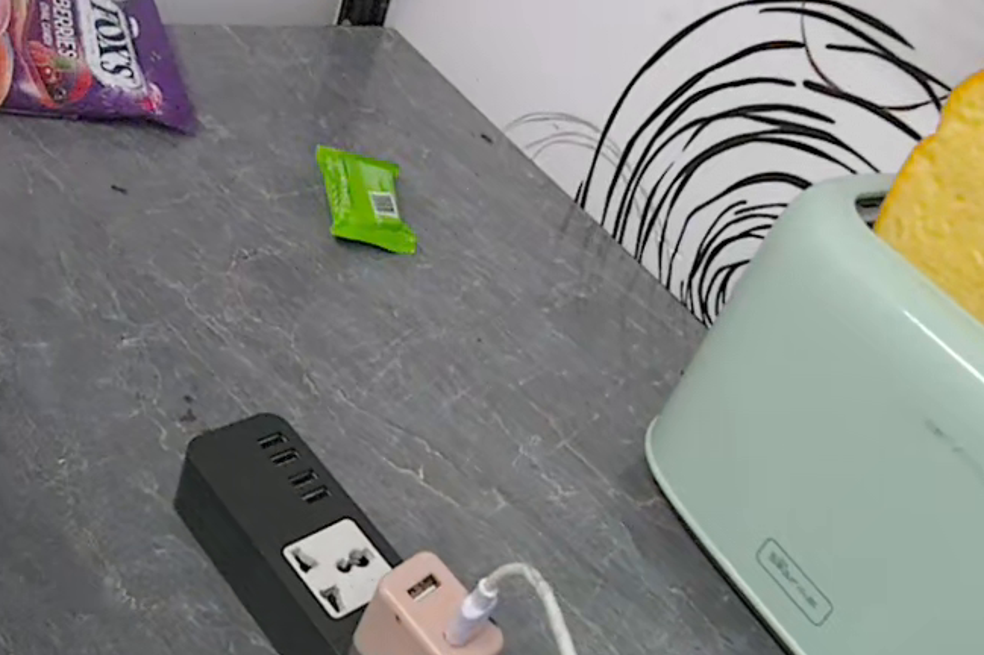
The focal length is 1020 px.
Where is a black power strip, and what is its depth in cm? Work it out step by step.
Location: (293, 542)
Edges: (252, 617), (376, 528)
Apparent span = sqrt((376 - 252)^2 + (617 - 528)^2) = 153 px
Physical span ≈ 5.7 cm
Depth = focal length * physical span / apparent span = 1020 * 5.7 / 153 = 38.0 cm
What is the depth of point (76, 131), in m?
0.594
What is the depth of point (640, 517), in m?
0.504
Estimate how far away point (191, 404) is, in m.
0.465
